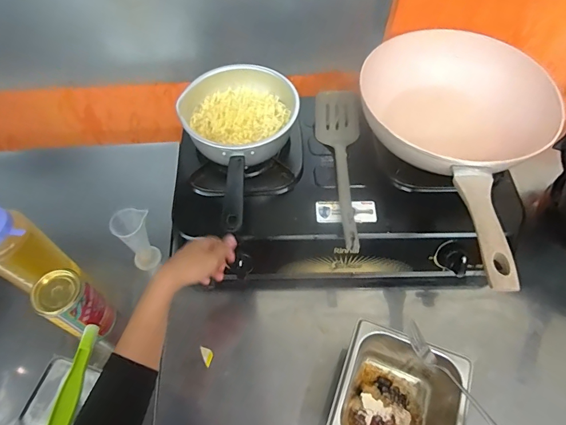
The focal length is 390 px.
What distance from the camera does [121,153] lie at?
0.844 meters

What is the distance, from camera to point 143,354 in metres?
0.452

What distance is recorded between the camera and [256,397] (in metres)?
0.607

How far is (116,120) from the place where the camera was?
99.4cm

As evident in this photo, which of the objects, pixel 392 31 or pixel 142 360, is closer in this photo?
pixel 142 360

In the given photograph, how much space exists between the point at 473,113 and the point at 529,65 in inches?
4.27

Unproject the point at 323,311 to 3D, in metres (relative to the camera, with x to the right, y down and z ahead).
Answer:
(0.067, 0.166, 0.664)

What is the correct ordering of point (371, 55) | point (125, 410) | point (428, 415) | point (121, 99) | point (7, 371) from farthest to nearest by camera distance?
1. point (121, 99)
2. point (7, 371)
3. point (371, 55)
4. point (428, 415)
5. point (125, 410)

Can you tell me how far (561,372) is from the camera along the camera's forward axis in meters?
0.627

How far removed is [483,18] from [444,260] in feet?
1.526

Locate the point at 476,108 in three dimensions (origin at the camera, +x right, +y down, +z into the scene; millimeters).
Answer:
(330, -178, 691)

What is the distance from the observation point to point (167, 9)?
93.3cm

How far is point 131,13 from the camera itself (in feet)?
3.030

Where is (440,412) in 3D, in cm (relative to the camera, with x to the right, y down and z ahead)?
(21.8, 27.9, 56.0)

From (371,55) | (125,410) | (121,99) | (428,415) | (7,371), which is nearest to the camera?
(125,410)

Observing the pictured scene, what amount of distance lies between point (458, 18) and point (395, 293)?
566 millimetres

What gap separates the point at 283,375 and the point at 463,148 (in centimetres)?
48.4

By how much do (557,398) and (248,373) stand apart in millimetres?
466

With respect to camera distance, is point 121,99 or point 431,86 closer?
point 431,86

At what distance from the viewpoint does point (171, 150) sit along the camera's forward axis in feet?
2.692

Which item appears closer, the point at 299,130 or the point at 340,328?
the point at 340,328

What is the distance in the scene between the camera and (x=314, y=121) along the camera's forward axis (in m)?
0.745

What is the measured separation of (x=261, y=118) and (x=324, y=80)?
1.065 ft
